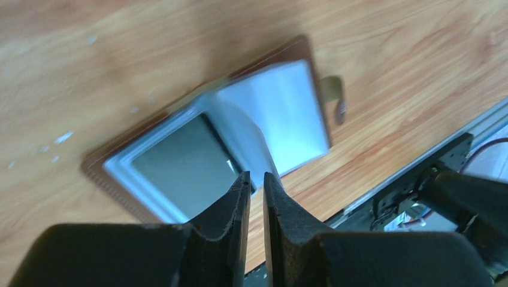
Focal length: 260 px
How far would the fingers have to move in a straight line to touch the brown stitched cover at column 293, row 52? 9.3 cm
